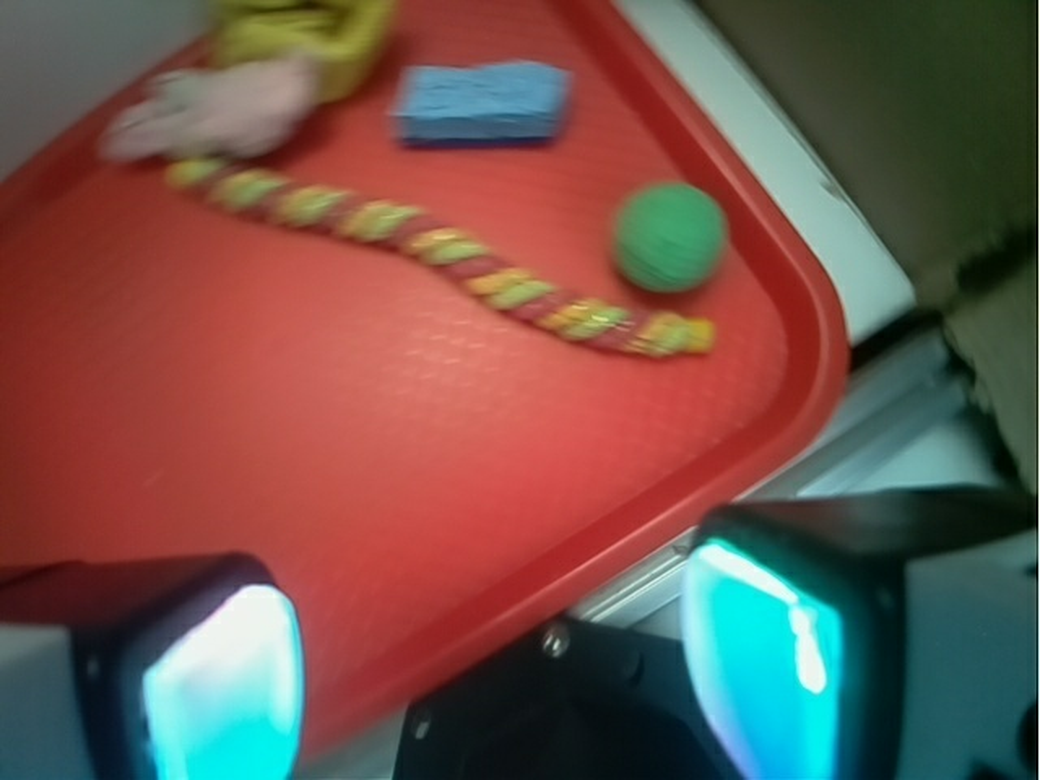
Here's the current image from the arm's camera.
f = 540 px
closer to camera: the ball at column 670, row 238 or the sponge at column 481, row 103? ball
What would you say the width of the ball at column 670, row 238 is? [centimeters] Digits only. 4.2
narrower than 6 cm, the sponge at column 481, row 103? yes
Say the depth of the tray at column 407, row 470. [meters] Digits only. 0.219
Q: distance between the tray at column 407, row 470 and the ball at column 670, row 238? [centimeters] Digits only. 13.4
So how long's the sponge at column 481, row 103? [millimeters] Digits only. 74
